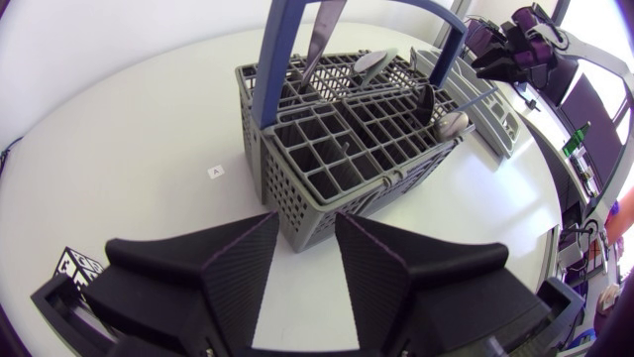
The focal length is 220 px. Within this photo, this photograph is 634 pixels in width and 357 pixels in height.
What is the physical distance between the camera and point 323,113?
16.2 centimetres

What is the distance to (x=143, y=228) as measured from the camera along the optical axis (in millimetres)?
191

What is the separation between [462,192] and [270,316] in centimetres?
32.3

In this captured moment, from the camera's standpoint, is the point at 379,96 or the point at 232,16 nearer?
the point at 379,96

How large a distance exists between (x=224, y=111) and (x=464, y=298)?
33.6cm

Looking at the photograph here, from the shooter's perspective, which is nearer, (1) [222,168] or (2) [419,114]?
(2) [419,114]

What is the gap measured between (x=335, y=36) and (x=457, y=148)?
0.43 m

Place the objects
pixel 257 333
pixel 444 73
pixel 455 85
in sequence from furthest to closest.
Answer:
pixel 455 85 > pixel 444 73 > pixel 257 333

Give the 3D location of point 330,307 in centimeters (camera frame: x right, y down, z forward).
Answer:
(2.2, 14.1, 18.4)

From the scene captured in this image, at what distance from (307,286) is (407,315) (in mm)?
175

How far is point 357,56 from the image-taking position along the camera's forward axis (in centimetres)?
23.3

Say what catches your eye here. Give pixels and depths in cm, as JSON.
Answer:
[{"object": "spoon", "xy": [451, 121], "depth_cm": 16.3}]

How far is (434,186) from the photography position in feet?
0.96

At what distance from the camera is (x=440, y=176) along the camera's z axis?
0.31 meters

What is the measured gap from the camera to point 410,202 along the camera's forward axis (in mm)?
271

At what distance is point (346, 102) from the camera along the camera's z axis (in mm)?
173

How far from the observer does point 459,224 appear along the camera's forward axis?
10.32 inches

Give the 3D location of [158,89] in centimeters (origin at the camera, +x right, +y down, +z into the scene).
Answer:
(-26.3, -12.8, 32.0)
